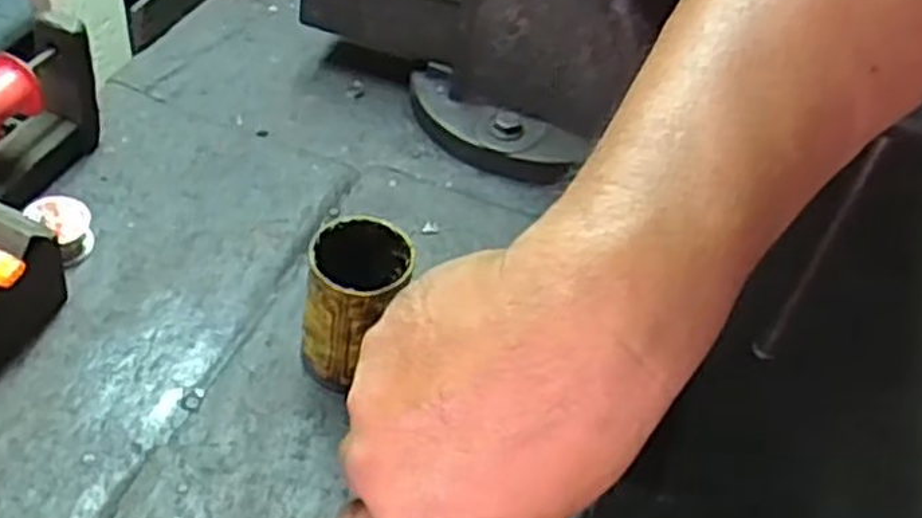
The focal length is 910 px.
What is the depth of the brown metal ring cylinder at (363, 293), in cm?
67.3
